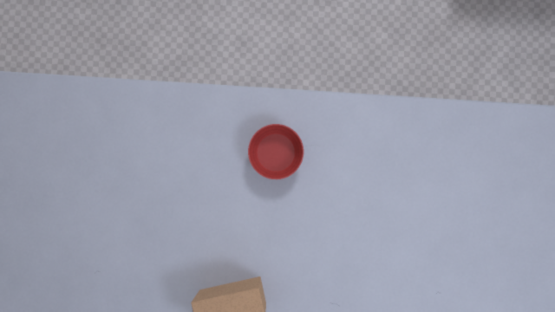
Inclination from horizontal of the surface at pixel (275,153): 0 deg
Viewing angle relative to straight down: 3 deg
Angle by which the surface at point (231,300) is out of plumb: 90 deg
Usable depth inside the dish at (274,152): 1.9 cm
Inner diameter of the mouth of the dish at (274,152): 5.8 cm
